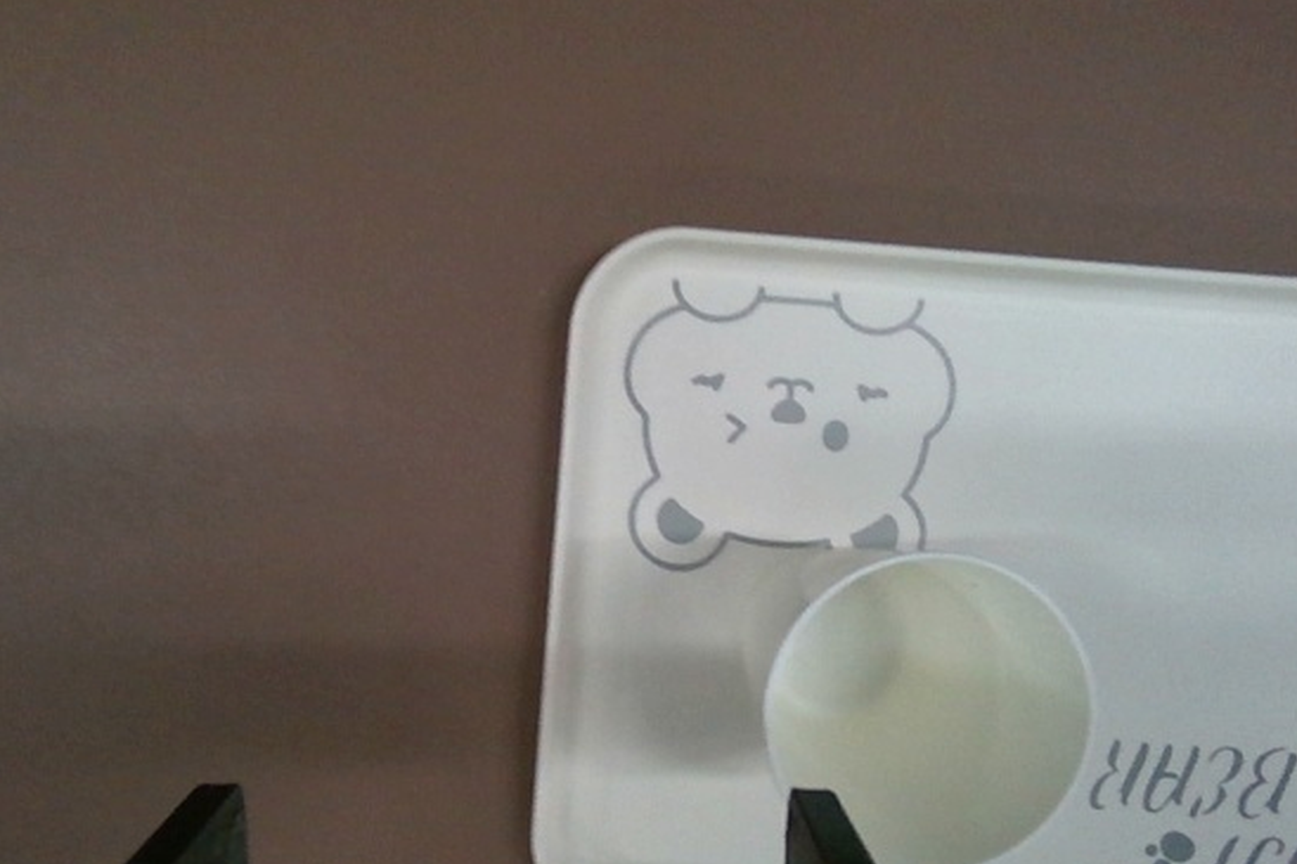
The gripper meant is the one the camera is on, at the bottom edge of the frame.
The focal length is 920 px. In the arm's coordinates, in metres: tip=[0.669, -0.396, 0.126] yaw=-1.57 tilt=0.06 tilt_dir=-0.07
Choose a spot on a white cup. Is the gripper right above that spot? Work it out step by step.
White cup: pixel (926, 692)
Spot straight below the gripper: (539, 676)
Error right in the picture ~ 0.123 m
Error up in the picture ~ -0.008 m
Picture right, in the arm's axes = (cos(yaw), sin(yaw)) = (cos(-1.57), sin(-1.57)) = (0.001, -1.000)
Picture up, in the arm's axes = (-sin(yaw), cos(yaw)) = (1.000, 0.001)
Move = error right * picture right + error up * picture up = 0.123 * (0.001, -1.000) + (-0.008) * (1.000, 0.001) = (-0.008, -0.123) m
New position = tip + move = (0.669, -0.396) + (-0.008, -0.123) = (0.661, -0.519) m
Distance to move = sqrt((-0.008)**2 + (-0.123)**2) = 0.123 m
Lined up (within 0.02 m)? 0.123 >= 0.02, so no
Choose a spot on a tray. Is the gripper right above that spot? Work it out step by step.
Tray: pixel (1089, 427)
Spot straight below the gripper: (539, 676)
Error right in the picture ~ 0.175 m
Error up in the picture ~ 0.076 m
Picture right, in the arm's axes = (cos(yaw), sin(yaw)) = (cos(-1.57), sin(-1.57)) = (0.001, -1.000)
Picture up, in the arm's axes = (-sin(yaw), cos(yaw)) = (1.000, 0.001)
Move = error right * picture right + error up * picture up = 0.175 * (0.001, -1.000) + 0.076 * (1.000, 0.001) = (0.076, -0.175) m
New position = tip + move = (0.669, -0.396) + (0.076, -0.175) = (0.745, -0.571) m
Distance to move = sqrt(0.076**2 + (-0.175)**2) = 0.191 m
Lined up (within 0.02 m)? 0.191 >= 0.02, so no
